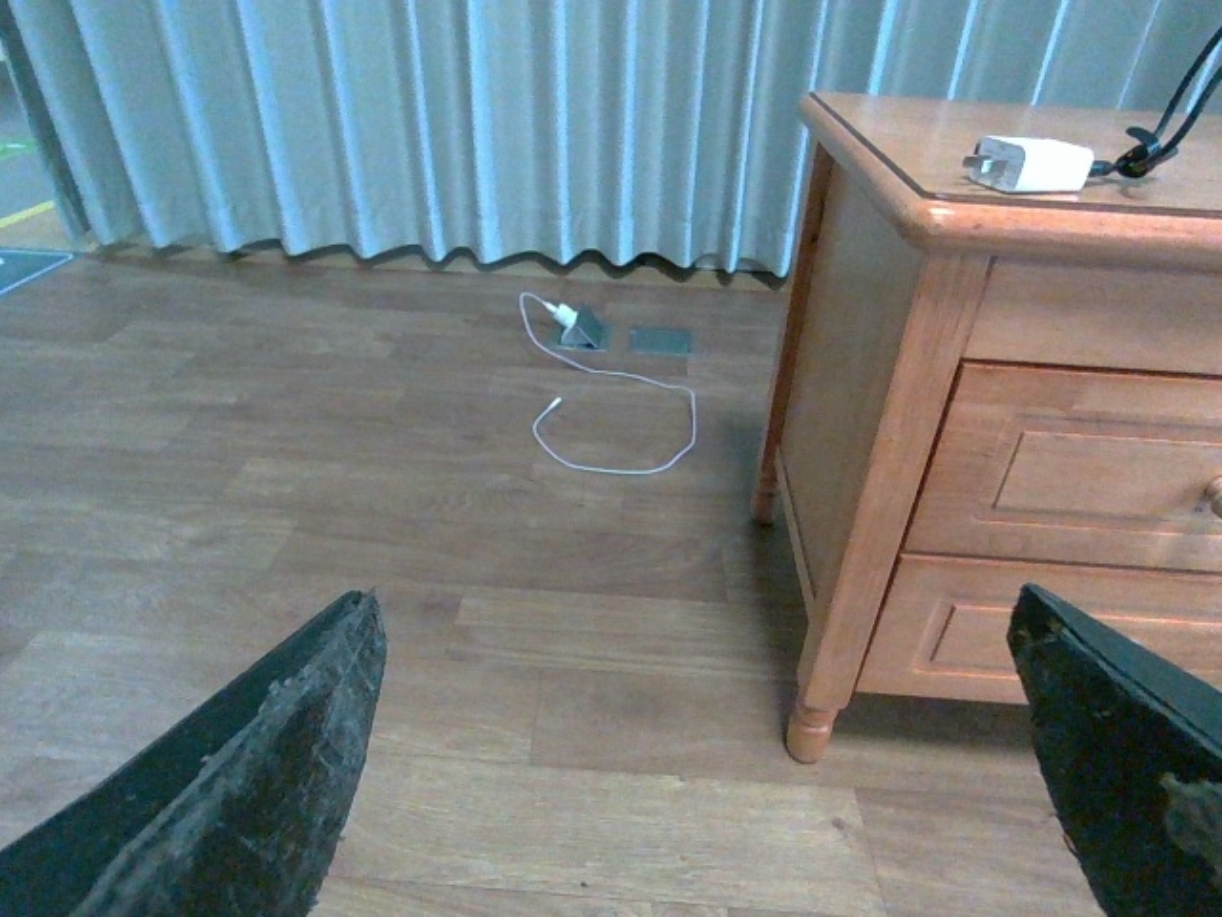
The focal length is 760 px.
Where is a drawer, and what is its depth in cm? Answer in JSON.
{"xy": [1066, 467], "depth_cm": 48.1}
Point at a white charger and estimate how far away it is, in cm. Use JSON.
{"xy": [1007, 163], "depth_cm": 39.5}
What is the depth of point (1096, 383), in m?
0.450
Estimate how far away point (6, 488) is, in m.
1.003
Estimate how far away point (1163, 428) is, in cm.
46.3
